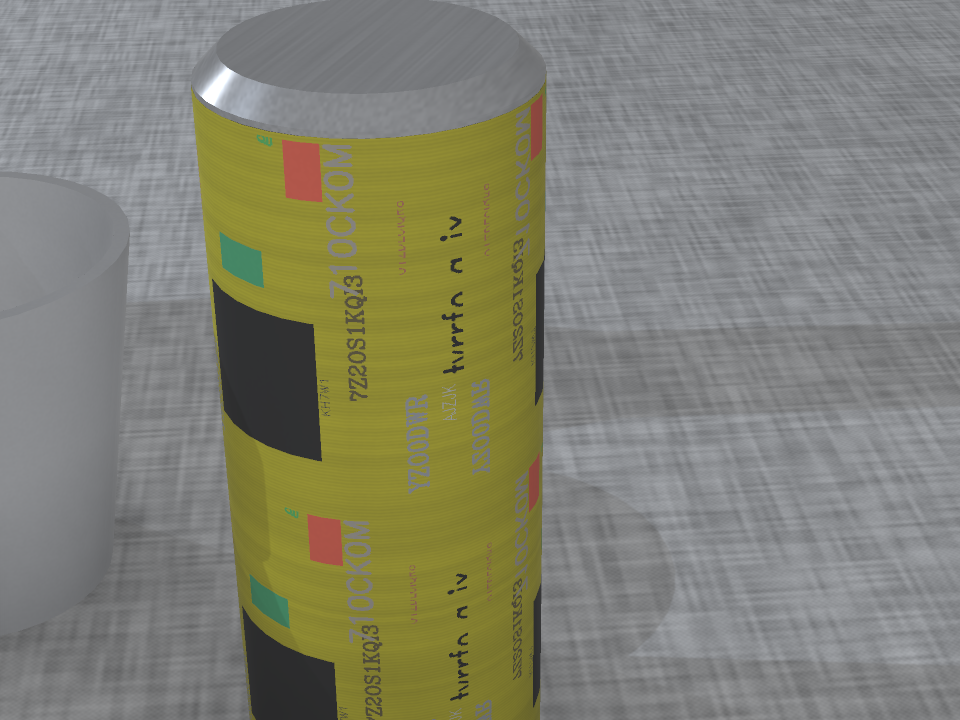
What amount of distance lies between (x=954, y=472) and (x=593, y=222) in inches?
6.36

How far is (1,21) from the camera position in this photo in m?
0.708

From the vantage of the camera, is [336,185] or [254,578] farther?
[254,578]

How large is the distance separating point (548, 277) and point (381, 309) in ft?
0.810

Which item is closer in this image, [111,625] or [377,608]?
[377,608]

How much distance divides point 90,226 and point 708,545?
0.485ft

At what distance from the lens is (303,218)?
24.4 cm

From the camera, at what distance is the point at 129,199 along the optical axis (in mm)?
545

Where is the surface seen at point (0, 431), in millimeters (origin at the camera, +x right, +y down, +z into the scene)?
(-89, 13, 322)

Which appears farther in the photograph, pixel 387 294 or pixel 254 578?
pixel 254 578

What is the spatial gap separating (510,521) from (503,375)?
2.8cm

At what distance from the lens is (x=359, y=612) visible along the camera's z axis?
0.903ft

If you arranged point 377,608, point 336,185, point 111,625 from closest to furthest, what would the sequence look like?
point 336,185 → point 377,608 → point 111,625

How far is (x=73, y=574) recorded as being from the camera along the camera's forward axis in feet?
1.162

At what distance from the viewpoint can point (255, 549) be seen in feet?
0.922

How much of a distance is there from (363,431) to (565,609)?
111mm

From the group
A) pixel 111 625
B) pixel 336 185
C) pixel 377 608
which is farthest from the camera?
pixel 111 625

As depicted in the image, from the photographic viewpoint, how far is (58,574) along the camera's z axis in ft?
1.149

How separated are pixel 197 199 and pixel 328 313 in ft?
1.002

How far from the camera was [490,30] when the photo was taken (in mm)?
262

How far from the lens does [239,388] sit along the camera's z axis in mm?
267

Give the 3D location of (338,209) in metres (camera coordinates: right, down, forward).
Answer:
(-0.020, -0.021, 0.242)

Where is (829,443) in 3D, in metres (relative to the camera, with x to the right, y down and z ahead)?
(0.083, 0.020, 0.413)
